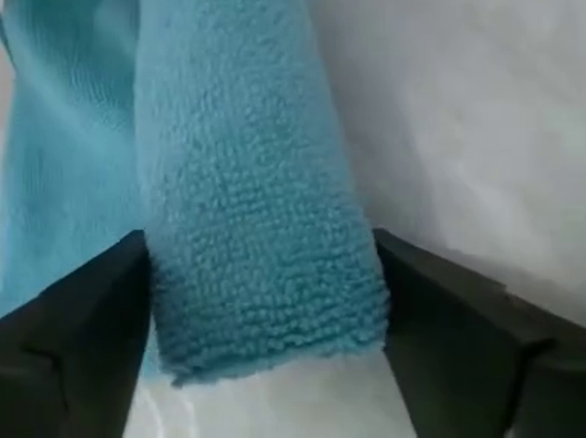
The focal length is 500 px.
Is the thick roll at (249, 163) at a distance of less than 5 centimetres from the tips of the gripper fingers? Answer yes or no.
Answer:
yes
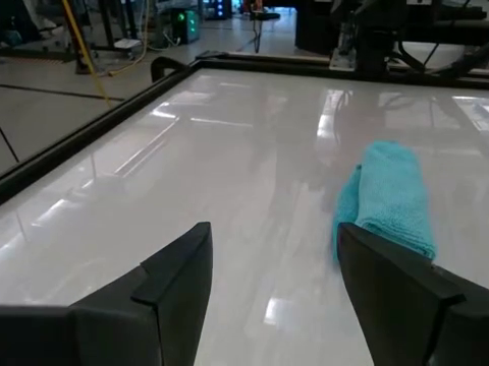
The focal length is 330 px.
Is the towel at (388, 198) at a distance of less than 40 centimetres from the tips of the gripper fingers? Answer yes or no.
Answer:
yes
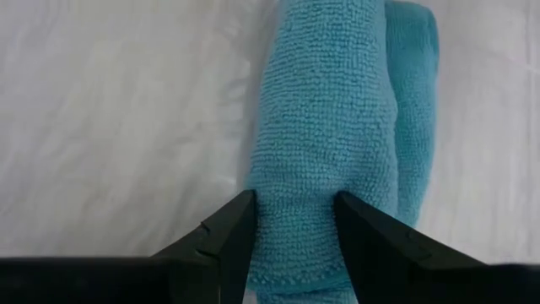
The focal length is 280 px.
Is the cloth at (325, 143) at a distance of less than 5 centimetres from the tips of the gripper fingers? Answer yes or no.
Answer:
yes
